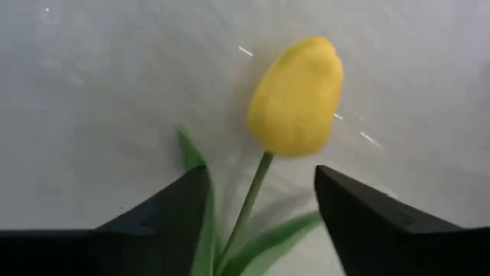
I'm teleoperating. How do I nudge the gripper in its own frame to get to the yellow tulip near column 295, row 96?
Estimate: 1.0 cm right, 3.5 cm up and 0.3 cm forward.
